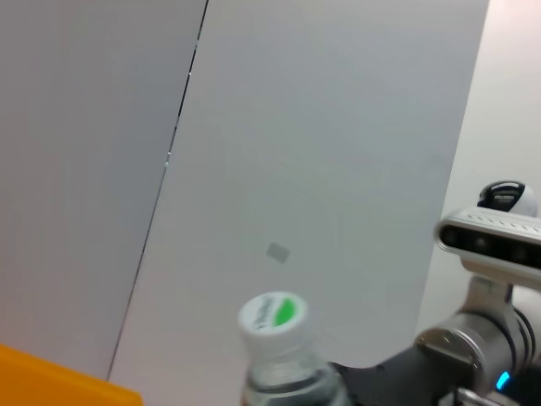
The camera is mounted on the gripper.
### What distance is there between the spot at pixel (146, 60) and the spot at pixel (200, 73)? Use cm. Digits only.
13.5

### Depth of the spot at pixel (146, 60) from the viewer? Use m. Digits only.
0.738

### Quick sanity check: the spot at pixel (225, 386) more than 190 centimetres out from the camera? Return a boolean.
False

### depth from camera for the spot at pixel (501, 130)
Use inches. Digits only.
84.8

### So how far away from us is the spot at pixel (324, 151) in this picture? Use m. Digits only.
0.814

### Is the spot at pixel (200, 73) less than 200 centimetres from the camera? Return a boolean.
True

